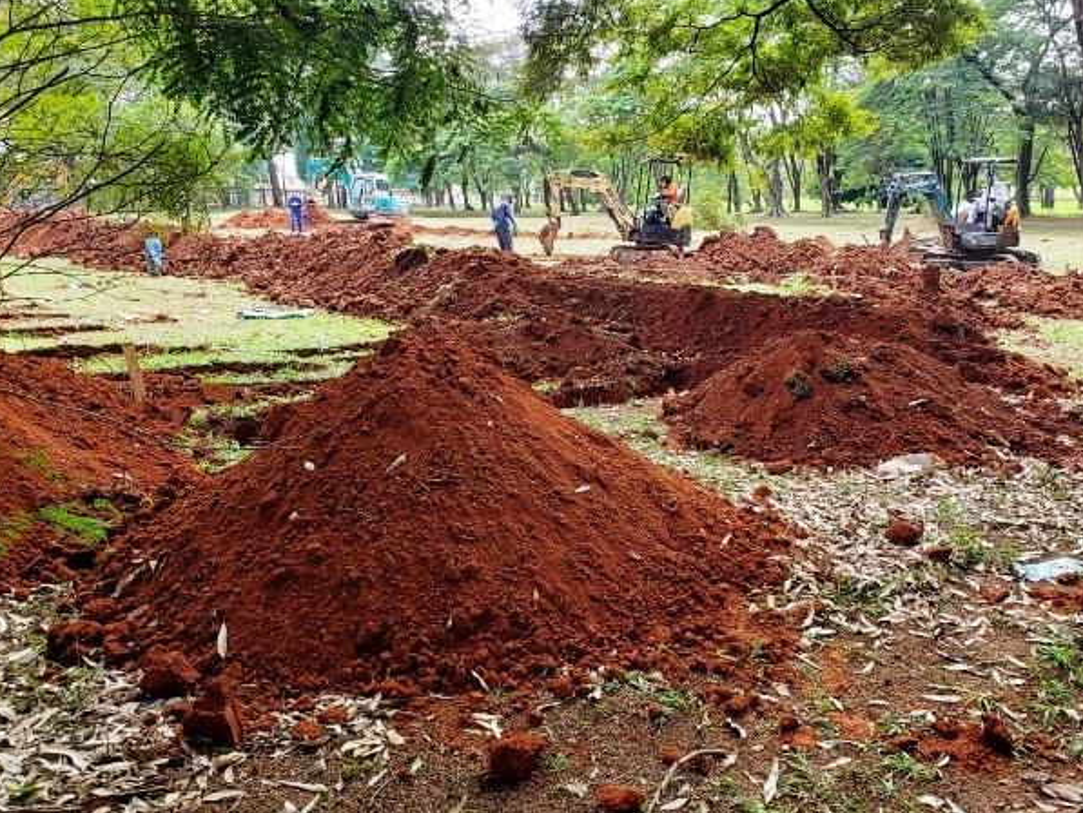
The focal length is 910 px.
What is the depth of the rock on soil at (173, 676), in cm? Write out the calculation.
Edges: (140, 674), (200, 674)
Real size ≈ 19.5 cm
Size in pixels = 200 - 140 = 60 px
Depth = focal length · real size / size in pixels = 910 · 19.5 / 60 = 295.8 cm
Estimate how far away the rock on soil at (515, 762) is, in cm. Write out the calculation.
Edges: (485, 757), (543, 757)
Real size ≈ 16.6 cm
Size in pixels = 543 - 485 = 58 px
Depth = focal length · real size / size in pixels = 910 · 16.6 / 58 = 260.4 cm
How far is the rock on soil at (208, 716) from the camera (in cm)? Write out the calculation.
Edges: (217, 676), (217, 748)
Real size ≈ 21.6 cm
Size in pixels = 748 - 676 = 72 px
Depth = focal length · real size / size in pixels = 910 · 21.6 / 72 = 273.0 cm
